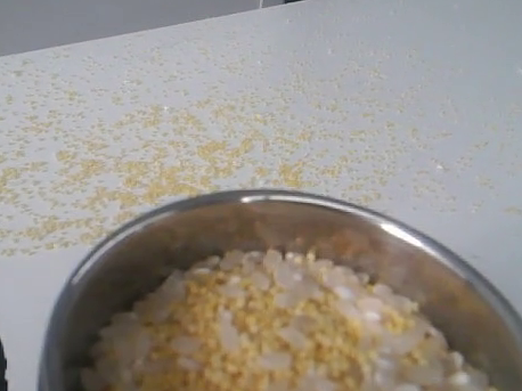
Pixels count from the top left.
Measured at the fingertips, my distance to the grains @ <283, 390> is 4.4cm.
